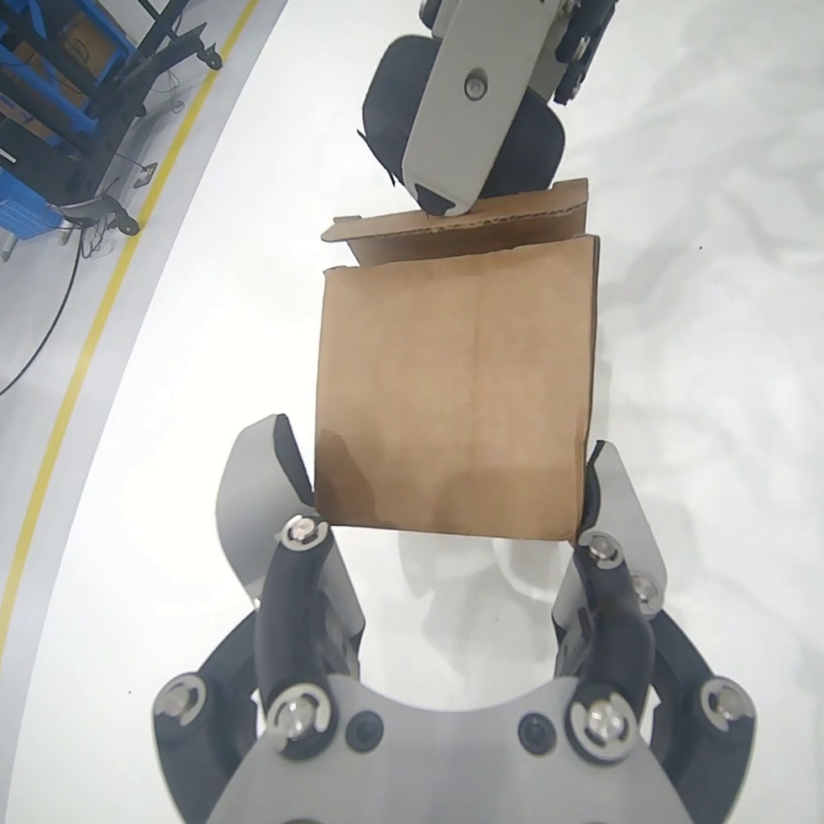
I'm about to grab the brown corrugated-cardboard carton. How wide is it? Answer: The width across the brown corrugated-cardboard carton works out to 8.2 centimetres.
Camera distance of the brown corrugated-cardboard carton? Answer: The camera's distance to the brown corrugated-cardboard carton comes out to 11.3 centimetres.
